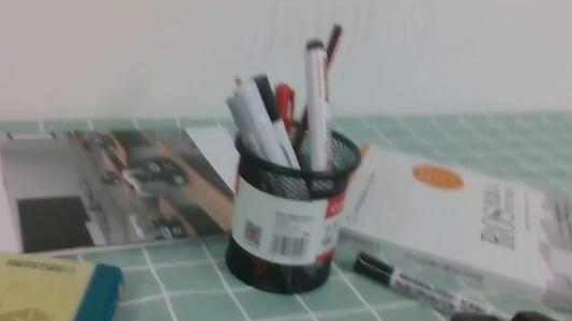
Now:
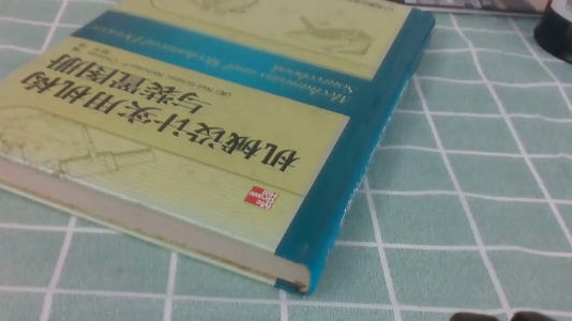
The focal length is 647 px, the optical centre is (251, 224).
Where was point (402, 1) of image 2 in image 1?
[90, 246]
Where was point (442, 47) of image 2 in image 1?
[135, 296]
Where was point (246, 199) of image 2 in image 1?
out of view
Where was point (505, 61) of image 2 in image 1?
[198, 302]
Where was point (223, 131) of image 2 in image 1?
out of view
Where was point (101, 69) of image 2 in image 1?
out of view
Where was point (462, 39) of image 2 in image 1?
[155, 281]
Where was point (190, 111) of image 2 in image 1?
out of view
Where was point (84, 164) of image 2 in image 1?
out of view
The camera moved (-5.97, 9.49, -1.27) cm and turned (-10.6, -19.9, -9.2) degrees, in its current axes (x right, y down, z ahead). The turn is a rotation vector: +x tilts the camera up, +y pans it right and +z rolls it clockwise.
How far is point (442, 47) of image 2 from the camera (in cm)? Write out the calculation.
In image 1: (135, 296)
Lens distortion: small
With the camera's turn undone = (135, 296) rotated by (10.6, 19.9, 9.2) degrees = (361, 174)
Parallax in y = 174 − 47 = 127 px
Pixels from centre = 174 − 224 = -50 px
Depth = (focal length × move down − pixels from centre × move ahead) / parallax = (647 × 9.49 − (-50) × (-1.27)) / 127 = (6140.03 − 63.5) / 127 = 6076.53 / 127 = 47.8 cm
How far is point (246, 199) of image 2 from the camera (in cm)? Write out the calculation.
In image 1: out of view, so can't triangulate
Depth ≈ 29.3 cm
